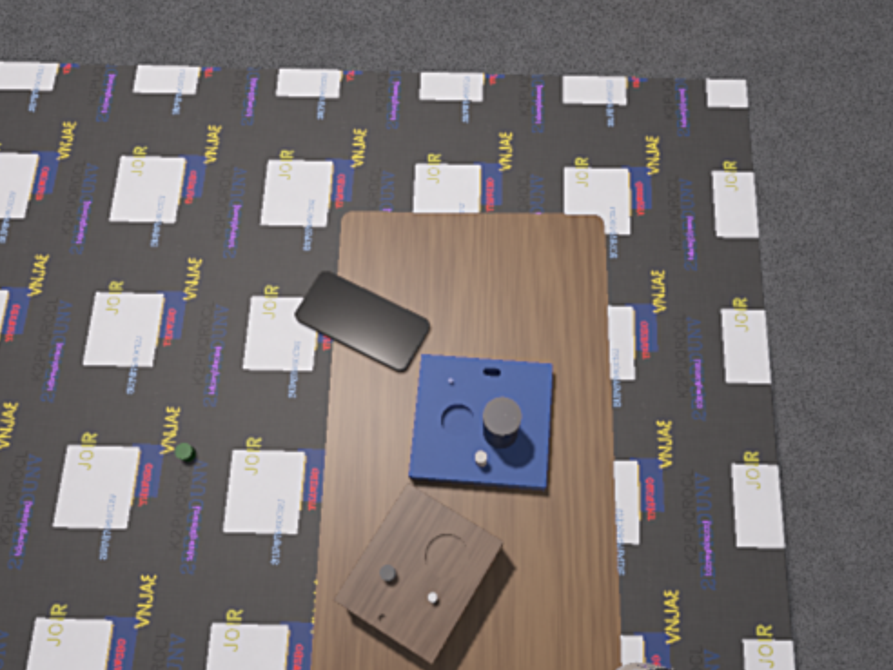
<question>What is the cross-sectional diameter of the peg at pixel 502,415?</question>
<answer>3.7 centimeters</answer>
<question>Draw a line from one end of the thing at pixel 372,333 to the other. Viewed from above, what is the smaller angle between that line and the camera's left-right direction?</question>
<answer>28°</answer>
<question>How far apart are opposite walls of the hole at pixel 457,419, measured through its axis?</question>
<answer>3.5 centimeters</answer>
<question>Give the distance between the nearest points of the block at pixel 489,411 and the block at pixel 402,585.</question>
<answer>1.2 centimeters</answer>
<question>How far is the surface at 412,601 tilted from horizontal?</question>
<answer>0°</answer>
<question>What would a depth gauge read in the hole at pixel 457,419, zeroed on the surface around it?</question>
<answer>1.1 centimeters</answer>
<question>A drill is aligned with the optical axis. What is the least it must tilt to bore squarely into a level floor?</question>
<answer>21°</answer>
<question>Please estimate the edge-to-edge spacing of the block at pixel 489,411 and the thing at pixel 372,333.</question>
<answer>1.0 centimeters</answer>
